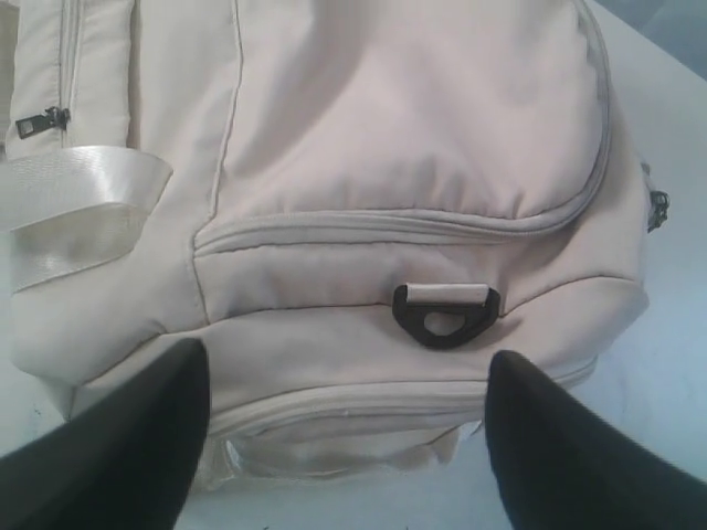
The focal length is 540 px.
Q: Quick check: how far is point 30,431 from point 483,295 (centimeters)? Round it. Format: JSON
A: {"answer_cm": 27}
Q: Quick check: how far is point 91,44 from point 524,436 (centimeters)? Round it. Format: JSON
A: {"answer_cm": 36}
Q: Quick check: how far is point 260,412 from point 322,499 (centimeters)? Round it. Format: JSON
A: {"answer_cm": 14}
Q: Distance from camera to point 322,499 minus distance to point 524,436: what is it (centimeters)? Round it. Format: JSON
A: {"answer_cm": 24}
Q: Depth estimate for point 559,416, please. Use centimeters. Round it. Format: JSON
A: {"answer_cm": 9}
Q: Which lies at the greater depth: point 91,44 or point 483,295? Format: JSON
A: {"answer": "point 91,44"}
Q: For this image, determine the depth of point 30,431. Use centimeters. Round it. Format: JSON
A: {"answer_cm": 32}
